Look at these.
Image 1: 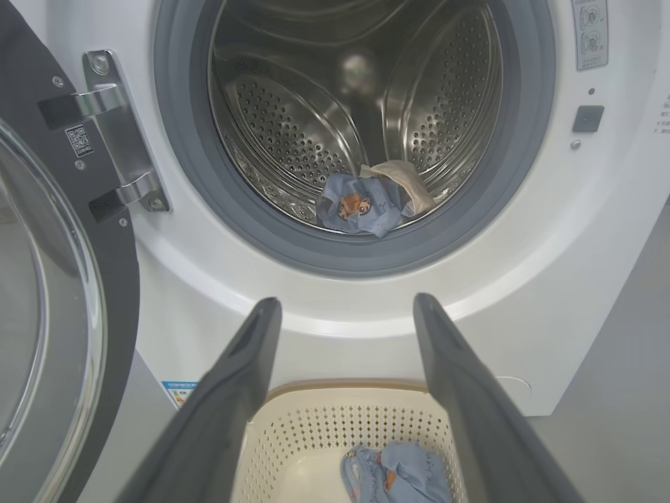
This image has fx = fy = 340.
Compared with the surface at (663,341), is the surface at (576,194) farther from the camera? no
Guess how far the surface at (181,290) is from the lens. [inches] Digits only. 15.2
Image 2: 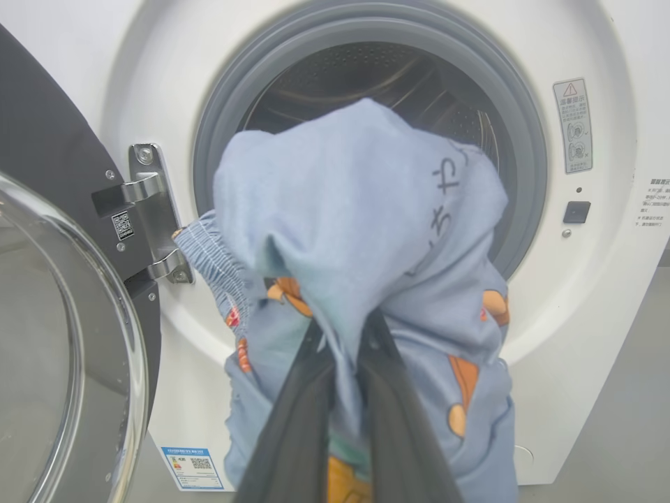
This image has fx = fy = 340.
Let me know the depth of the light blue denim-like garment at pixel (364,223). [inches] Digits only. 3.0
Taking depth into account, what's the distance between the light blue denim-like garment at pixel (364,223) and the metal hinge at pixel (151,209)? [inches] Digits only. 11.8
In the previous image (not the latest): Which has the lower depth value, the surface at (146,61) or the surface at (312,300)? surface at (146,61)
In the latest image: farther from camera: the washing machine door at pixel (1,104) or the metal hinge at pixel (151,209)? metal hinge
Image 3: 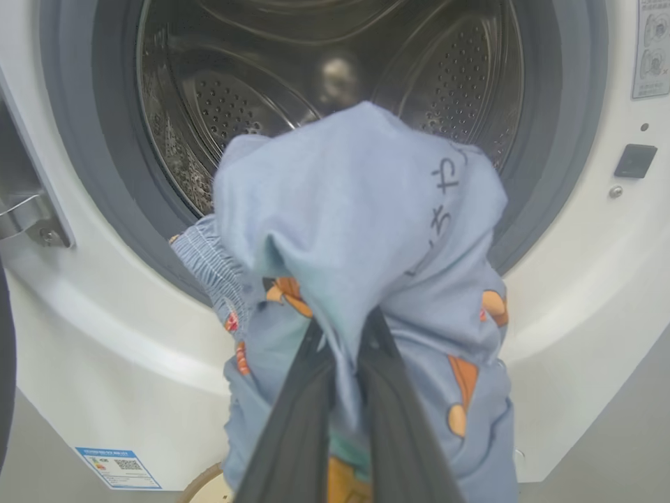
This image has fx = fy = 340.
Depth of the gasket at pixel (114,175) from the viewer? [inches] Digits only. 8.8
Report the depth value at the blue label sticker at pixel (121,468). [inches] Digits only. 15.8
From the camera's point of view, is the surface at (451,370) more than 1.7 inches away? yes
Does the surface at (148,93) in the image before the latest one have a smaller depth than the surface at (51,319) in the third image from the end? no
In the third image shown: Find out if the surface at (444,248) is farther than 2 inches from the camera yes
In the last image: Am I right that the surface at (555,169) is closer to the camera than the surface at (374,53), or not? yes
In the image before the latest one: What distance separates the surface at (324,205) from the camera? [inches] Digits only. 3.1
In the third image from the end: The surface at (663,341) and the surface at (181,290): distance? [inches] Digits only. 33.4
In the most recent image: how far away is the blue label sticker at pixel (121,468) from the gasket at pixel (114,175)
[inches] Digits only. 14.2
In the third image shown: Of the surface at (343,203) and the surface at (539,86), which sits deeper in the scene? surface at (539,86)
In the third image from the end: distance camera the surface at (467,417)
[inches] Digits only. 2.6
